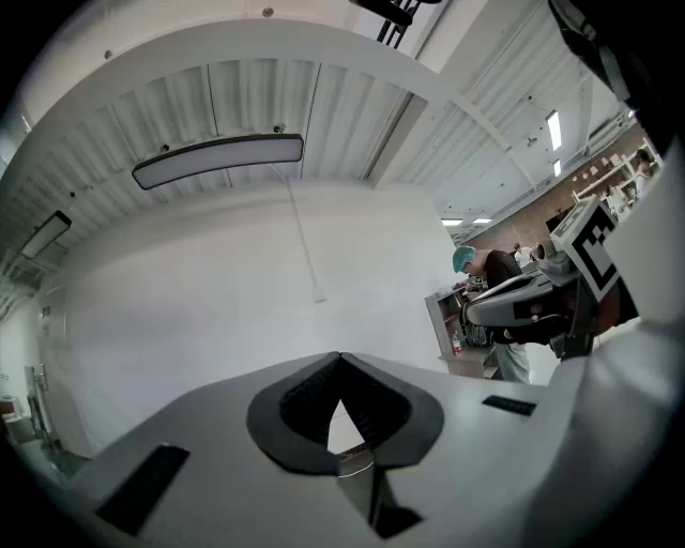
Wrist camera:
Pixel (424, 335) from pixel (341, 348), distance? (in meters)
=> Approx. 0.81 meters.
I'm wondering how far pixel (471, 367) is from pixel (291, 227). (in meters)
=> Approx. 2.02 meters.
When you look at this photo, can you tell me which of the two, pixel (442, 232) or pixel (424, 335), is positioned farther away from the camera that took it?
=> Pixel (442, 232).
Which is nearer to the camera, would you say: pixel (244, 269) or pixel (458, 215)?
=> Pixel (244, 269).
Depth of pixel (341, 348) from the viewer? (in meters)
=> Approx. 1.14 meters.
